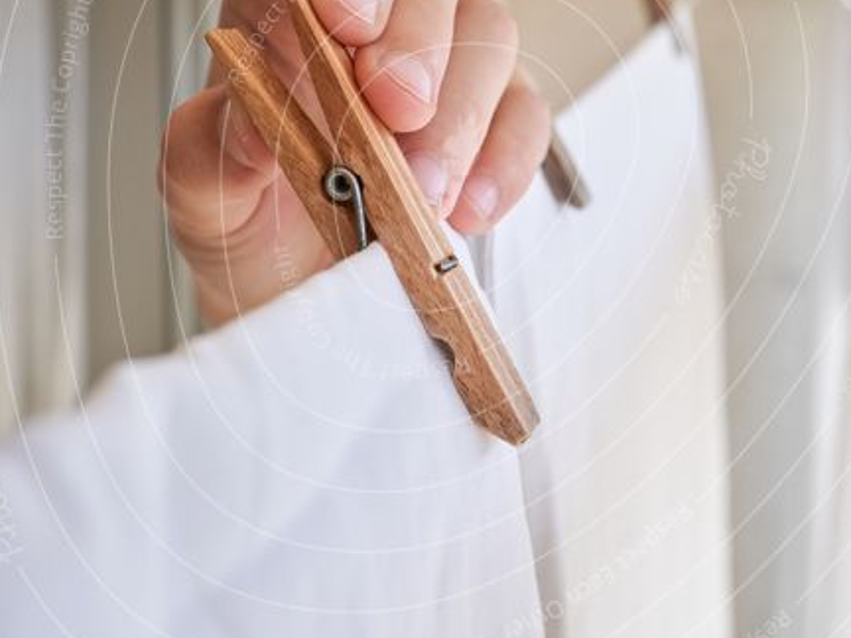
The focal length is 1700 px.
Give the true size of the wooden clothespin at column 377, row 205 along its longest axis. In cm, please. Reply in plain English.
I'd say 7.2 cm.

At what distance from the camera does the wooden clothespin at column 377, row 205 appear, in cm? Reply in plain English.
Maybe 24.6 cm.

